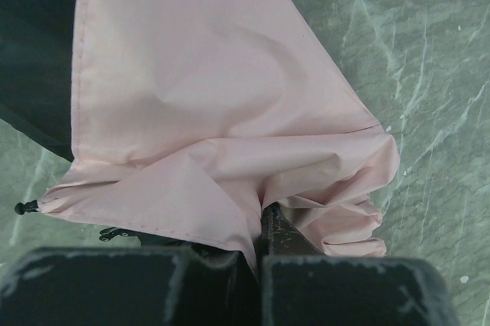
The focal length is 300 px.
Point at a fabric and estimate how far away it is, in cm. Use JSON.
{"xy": [223, 123], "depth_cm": 13.4}
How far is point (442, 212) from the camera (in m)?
0.232
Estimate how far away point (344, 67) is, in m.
0.204
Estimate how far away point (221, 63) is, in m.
0.132
